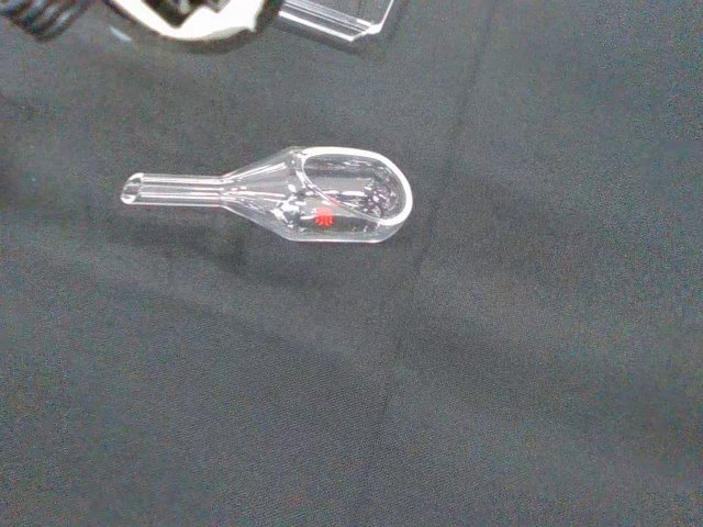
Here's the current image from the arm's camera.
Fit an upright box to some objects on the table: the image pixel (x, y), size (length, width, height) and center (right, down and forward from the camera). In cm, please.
- clear glass scoop: [334, 194], [10.6, 3.2, 2.8], [-3.0, -2.8, 25.3] cm

